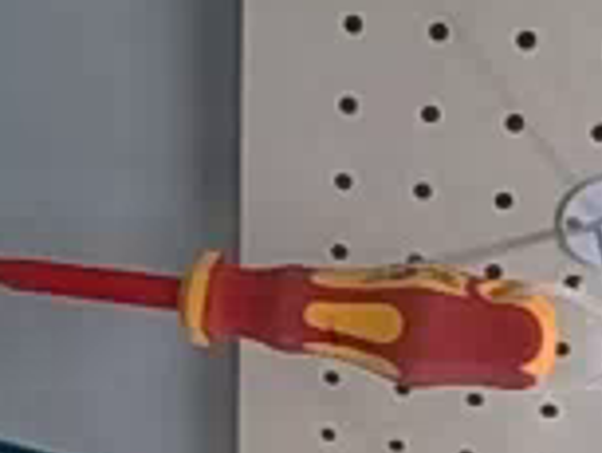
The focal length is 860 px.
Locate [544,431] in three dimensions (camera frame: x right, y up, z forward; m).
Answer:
(0.097, -0.081, 0.342)

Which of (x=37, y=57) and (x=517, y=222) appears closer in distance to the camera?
(x=517, y=222)

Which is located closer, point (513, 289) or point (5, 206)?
point (513, 289)

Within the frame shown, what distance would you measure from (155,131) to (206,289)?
0.450ft

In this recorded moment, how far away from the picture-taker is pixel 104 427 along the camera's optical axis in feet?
1.420

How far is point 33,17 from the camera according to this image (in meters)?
0.343

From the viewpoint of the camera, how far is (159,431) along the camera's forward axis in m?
0.425

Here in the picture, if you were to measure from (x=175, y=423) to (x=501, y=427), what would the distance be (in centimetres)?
16.1

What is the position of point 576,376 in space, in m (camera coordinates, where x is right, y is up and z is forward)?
(0.106, -0.057, 0.328)

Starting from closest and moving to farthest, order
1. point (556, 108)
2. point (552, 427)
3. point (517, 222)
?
1. point (556, 108)
2. point (517, 222)
3. point (552, 427)

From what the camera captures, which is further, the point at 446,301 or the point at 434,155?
the point at 434,155

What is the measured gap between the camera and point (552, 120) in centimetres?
28.6

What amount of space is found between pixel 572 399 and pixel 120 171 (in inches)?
8.13

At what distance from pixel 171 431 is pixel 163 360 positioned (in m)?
0.041

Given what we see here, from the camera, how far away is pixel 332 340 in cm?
22.7

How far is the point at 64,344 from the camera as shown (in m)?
0.416

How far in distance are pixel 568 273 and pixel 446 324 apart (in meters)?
0.110

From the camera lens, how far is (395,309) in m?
0.221

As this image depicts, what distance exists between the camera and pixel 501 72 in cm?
28.3

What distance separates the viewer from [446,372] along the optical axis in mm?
221

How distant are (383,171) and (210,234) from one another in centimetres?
9.4

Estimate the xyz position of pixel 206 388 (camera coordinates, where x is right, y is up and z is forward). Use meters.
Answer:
(-0.044, -0.075, 0.407)

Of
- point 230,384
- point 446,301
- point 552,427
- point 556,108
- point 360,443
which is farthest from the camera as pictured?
point 230,384
